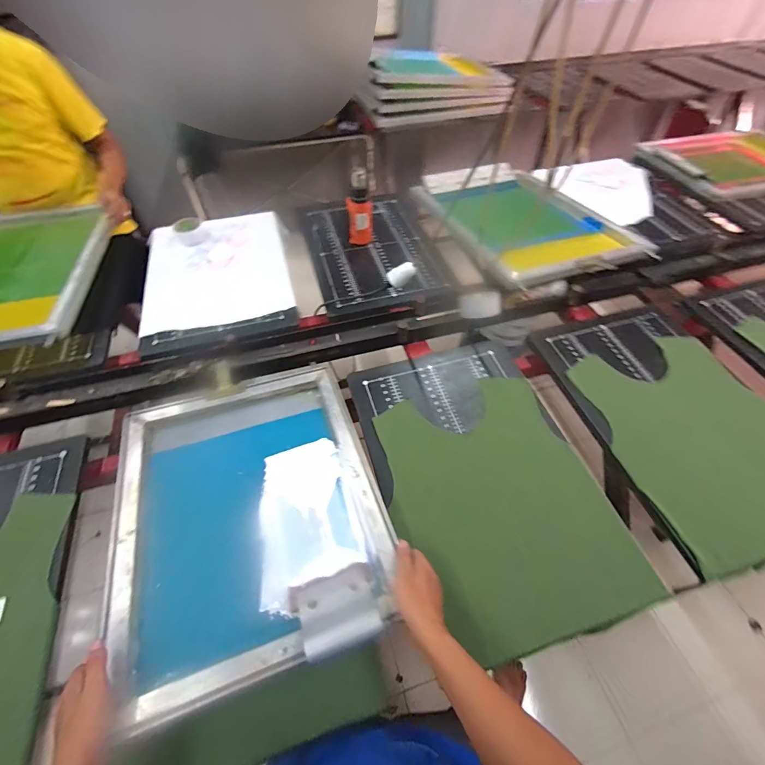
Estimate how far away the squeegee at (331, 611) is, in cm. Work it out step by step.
Edges: (290, 608), (372, 575)
True size ≈ 12.5 cm
Apparent size = √((372 − 290)² + (608 − 575)²) = 88 px
Focal length ≈ 370 px
Depth = focal length × true size / apparent size = 370 × 12.5 / 88 = 52.6 cm
